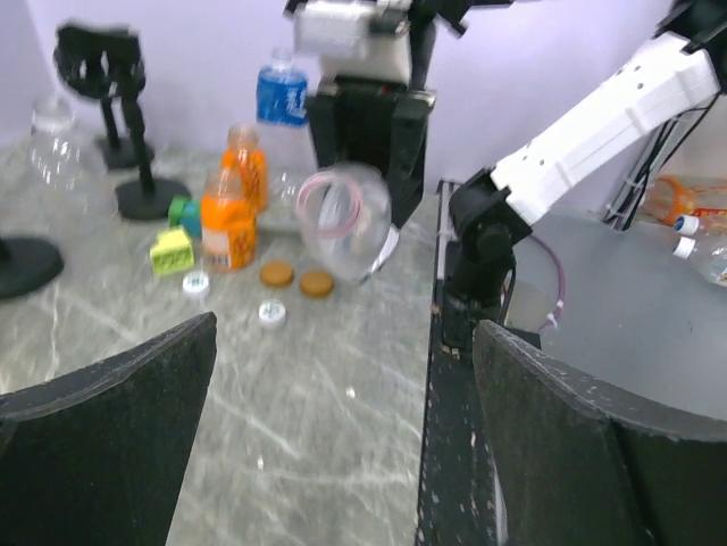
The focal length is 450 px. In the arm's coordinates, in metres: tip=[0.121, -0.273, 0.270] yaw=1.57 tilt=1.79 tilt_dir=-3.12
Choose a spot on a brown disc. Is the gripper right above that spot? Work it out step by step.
Brown disc: pixel (316, 283)
Going straight down, the gripper lands: below the picture
Gap right in the picture ≈ -0.031 m
Gap up in the picture ≈ 0.304 m
Picture right, in the arm's axes = (cos(yaw), sin(yaw)) = (cos(1.57), sin(1.57)) = (0.001, 1.000)
Picture up, in the arm's axes = (-sin(yaw), cos(yaw)) = (-1.000, 0.001)
Move = gap right * picture right + gap up * picture up = -0.031 * (0.001, 1.000) + 0.304 * (-1.000, 0.001) = (-0.304, -0.031) m
Goal = tip + move = (0.121, -0.273) + (-0.304, -0.031) = (-0.183, -0.304) m
Distance to move = sqrt((-0.304)^2 + (-0.031)^2) = 0.306 m
Lined up (within 0.02 m)? 0.306 >= 0.02, so no
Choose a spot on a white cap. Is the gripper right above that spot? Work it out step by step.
White cap: pixel (270, 313)
Going straight down, the gripper lands: below the picture
Gap right in the picture ≈ -0.076 m
Gap up in the picture ≈ 0.249 m
Picture right, in the arm's axes = (cos(yaw), sin(yaw)) = (cos(1.57), sin(1.57)) = (0.001, 1.000)
Picture up, in the arm's axes = (-sin(yaw), cos(yaw)) = (-1.000, 0.001)
Move = gap right * picture right + gap up * picture up = -0.076 * (0.001, 1.000) + 0.249 * (-1.000, 0.001) = (-0.249, -0.076) m
Goal = tip + move = (0.121, -0.273) + (-0.249, -0.076) = (-0.128, -0.349) m
Distance to move = sqrt((-0.249)^2 + (-0.076)^2) = 0.260 m
Lined up (within 0.02 m)? 0.260 >= 0.02, so no
